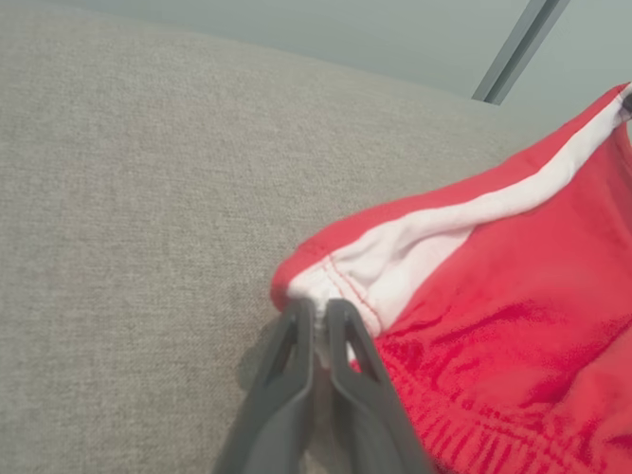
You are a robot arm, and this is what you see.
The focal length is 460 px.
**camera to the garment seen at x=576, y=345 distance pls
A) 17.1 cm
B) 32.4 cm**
A

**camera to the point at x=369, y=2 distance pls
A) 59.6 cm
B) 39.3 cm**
A

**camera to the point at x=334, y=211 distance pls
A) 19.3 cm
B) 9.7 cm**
A

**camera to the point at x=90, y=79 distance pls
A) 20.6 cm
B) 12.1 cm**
A

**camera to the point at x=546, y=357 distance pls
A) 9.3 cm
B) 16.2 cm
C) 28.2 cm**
B

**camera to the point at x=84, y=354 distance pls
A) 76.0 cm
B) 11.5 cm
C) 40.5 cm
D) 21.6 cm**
B

